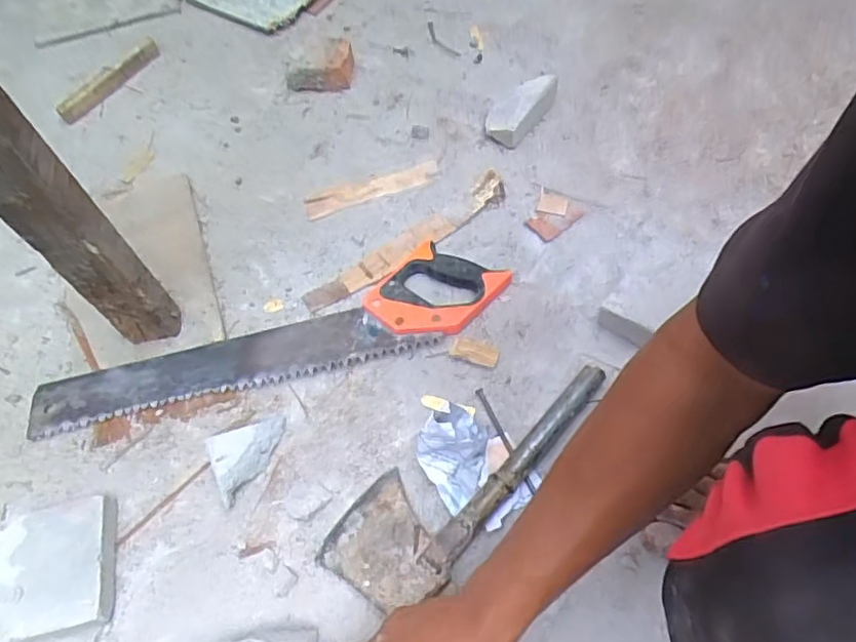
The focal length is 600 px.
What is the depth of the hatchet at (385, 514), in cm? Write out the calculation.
Edges: (585, 366), (395, 609)
True size ≈ 31.1 cm
Apparent size = √((585 − 395)² + (609 − 366)²) = 308 px
Depth = focal length × true size / apparent size = 600 × 31.1 / 308 = 60.6 cm
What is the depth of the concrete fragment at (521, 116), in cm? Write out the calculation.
Edges: (554, 75), (493, 140)
True size ≈ 12.4 cm
Apparent size = √((554 − 493)² + (140 − 75)²) = 89 px
Depth = focal length × true size / apparent size = 600 × 12.4 / 89 = 83.6 cm
